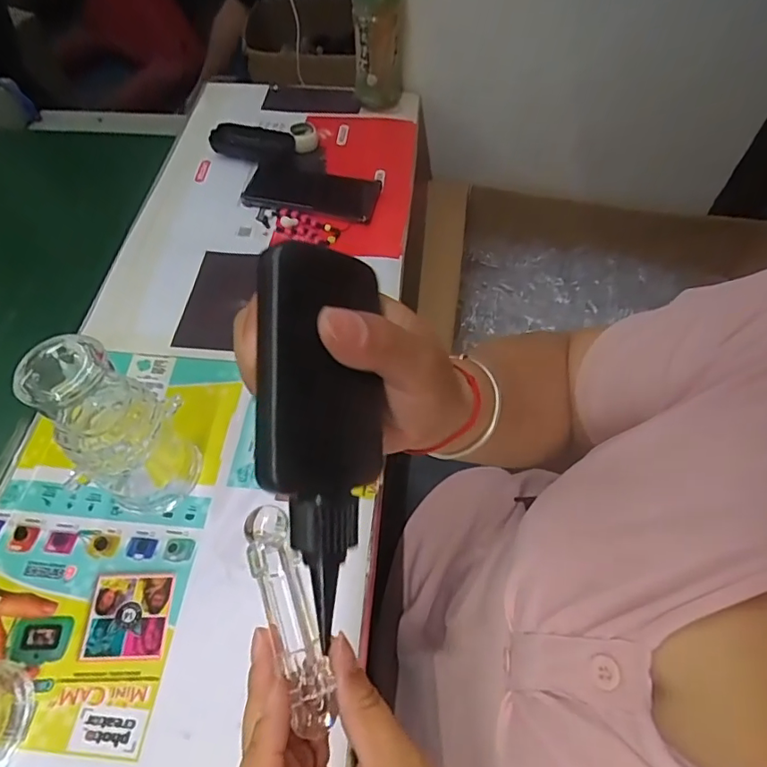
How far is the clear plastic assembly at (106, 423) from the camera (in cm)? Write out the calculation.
Edges: (21, 359), (192, 490)
Physical size: about 16.1 cm
Size in pixels = sqrt((192 - 21)^2 + (490 - 359)^2) = 215 px
Focal length: about 520 px
Distance from the camera = focal length * physical size / size in pixels = 520 * 16.1 / 215 = 38.9 cm
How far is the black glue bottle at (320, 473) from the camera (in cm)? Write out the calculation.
Edges: (323, 247), (323, 654)
Physical size: about 15.8 cm
Size in pixels = 654 - 247 = 407 px
Distance from the camera = focal length * physical size / size in pixels = 520 * 15.8 / 407 = 20.2 cm
